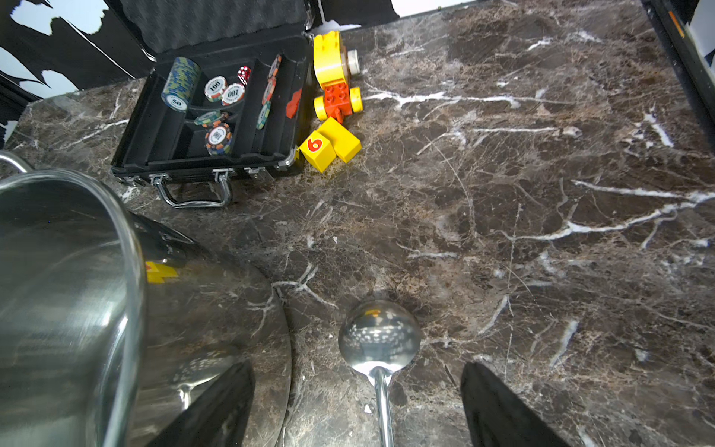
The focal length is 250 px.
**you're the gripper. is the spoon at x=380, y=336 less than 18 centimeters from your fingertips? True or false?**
true

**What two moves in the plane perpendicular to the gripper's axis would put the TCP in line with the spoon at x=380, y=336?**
right 2.1 centimeters and down 7.8 centimeters

